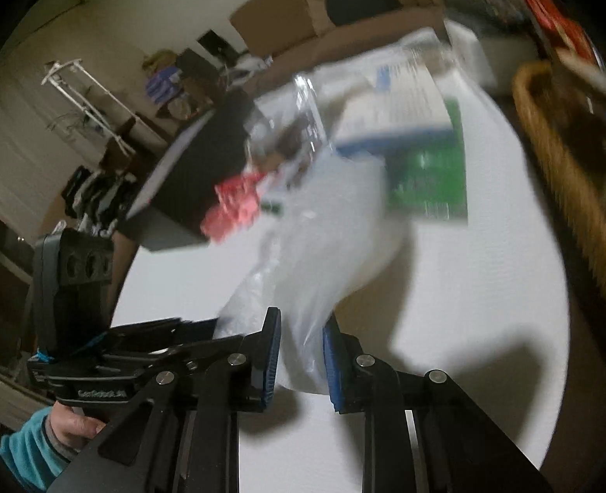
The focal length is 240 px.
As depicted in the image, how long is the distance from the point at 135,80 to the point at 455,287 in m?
2.49

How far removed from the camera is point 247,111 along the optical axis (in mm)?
443

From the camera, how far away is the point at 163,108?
1569 millimetres

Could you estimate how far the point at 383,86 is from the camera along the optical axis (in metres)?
0.28

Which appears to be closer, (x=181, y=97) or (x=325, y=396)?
(x=325, y=396)

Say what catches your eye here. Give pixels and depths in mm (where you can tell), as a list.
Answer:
- green pack (429, 178): 197 mm
- black container box (196, 178): 346 mm
- bag (324, 272)

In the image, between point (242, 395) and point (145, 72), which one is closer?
point (242, 395)

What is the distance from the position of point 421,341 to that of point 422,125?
0.20 meters

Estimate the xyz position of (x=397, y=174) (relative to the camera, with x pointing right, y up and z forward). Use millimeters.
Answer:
(94, 72, 219)

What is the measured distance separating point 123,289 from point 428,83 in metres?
0.82

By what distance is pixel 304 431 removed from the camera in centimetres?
14.9

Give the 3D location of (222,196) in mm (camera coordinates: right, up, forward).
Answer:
(-126, 78, 355)

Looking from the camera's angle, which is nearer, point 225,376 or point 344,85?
point 225,376

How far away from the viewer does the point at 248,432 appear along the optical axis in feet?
0.56

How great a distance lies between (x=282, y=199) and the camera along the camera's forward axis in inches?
11.11

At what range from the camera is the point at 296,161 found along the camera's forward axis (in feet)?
1.02

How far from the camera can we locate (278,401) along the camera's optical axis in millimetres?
175

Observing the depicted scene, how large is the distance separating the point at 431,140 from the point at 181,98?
2.00 metres
